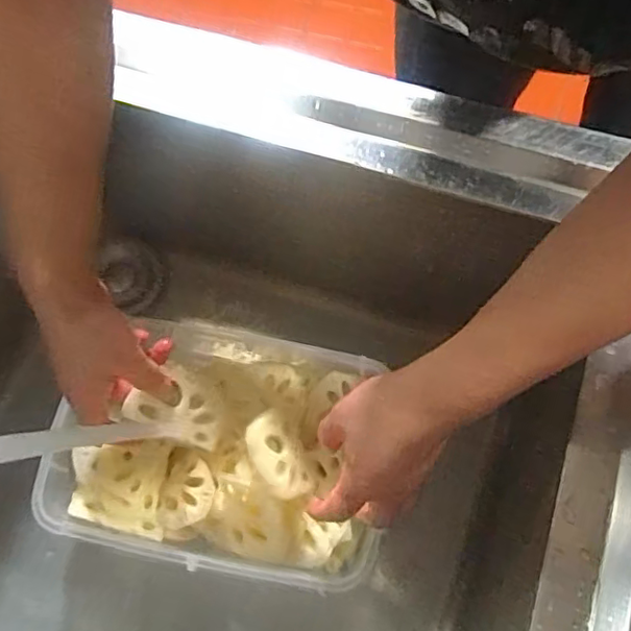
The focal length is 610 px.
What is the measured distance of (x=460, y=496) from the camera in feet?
1.674

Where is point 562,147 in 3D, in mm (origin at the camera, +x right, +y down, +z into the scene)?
(159, -108, 388)

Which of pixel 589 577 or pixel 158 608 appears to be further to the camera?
pixel 158 608

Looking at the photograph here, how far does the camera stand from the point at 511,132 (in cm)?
39.3

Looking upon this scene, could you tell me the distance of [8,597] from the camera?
505 mm

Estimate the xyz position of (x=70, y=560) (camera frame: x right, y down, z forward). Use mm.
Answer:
(-200, 201, 515)

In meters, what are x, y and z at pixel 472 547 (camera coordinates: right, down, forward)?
(0.127, 0.186, 0.488)

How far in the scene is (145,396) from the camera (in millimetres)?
464

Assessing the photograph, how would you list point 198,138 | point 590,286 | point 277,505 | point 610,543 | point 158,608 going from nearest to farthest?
point 590,286 < point 610,543 < point 277,505 < point 158,608 < point 198,138

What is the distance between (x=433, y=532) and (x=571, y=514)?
213 mm

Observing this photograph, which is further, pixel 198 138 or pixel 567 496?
pixel 198 138

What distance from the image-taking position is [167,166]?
0.631 meters

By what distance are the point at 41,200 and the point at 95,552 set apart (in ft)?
1.017

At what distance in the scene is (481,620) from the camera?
0.456 meters

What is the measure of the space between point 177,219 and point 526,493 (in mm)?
428

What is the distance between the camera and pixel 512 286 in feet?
1.055

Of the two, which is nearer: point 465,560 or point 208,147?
point 465,560

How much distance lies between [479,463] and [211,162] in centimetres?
40.5

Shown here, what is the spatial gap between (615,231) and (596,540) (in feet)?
0.512

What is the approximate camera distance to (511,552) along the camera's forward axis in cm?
47.1

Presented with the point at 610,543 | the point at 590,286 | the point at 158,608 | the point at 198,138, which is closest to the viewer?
the point at 590,286

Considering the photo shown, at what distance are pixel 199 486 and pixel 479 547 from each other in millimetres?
226

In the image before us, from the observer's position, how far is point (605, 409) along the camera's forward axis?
330 millimetres
